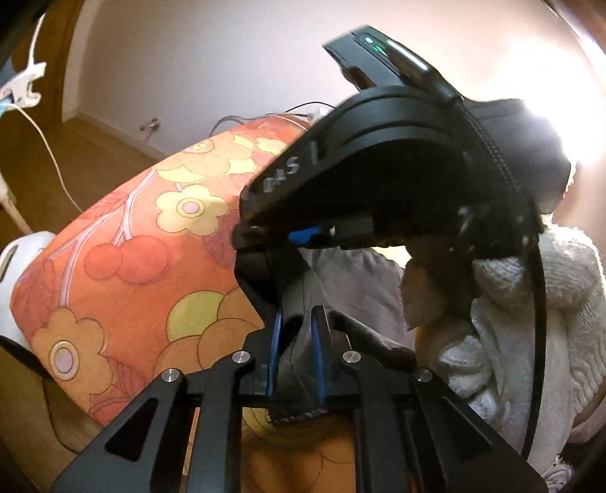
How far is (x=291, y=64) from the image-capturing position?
44.4 cm

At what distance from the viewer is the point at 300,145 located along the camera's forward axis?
63 millimetres

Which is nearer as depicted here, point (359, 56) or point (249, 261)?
point (359, 56)

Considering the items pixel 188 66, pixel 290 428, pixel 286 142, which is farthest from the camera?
pixel 188 66

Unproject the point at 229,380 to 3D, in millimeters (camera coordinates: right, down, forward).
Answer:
(-24, 44, 68)

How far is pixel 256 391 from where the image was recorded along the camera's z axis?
0.07m

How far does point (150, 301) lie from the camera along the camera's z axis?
0.401 feet

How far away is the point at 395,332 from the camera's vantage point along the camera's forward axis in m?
0.17

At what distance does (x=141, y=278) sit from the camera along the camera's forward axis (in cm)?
12.8

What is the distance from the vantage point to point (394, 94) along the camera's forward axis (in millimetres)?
48

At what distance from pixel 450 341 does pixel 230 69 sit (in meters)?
0.72

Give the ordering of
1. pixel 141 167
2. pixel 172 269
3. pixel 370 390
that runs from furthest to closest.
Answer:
pixel 141 167 → pixel 172 269 → pixel 370 390

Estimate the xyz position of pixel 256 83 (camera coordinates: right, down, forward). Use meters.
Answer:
(-0.113, -0.447, 0.496)

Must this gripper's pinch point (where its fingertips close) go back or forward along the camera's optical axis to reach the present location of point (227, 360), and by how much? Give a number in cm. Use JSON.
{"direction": "back", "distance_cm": 5.3}

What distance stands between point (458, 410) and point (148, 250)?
0.629 feet

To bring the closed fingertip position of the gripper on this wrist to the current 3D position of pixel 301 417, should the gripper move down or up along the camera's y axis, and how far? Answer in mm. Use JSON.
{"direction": "down", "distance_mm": 50}

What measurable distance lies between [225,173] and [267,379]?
8.85 inches

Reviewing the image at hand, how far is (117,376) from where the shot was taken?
0.275 feet

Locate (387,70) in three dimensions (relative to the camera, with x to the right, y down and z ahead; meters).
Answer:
(0.032, -0.066, 0.062)

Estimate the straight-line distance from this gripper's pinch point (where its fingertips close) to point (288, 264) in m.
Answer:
0.03

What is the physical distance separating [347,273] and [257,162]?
0.610ft

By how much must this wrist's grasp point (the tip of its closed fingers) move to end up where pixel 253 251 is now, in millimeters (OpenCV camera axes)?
(-30, -34, 22)

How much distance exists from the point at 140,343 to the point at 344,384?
4.38 inches

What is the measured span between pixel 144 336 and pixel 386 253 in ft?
0.82

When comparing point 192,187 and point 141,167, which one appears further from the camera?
point 141,167

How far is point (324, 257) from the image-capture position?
0.673 feet

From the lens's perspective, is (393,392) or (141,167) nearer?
(393,392)
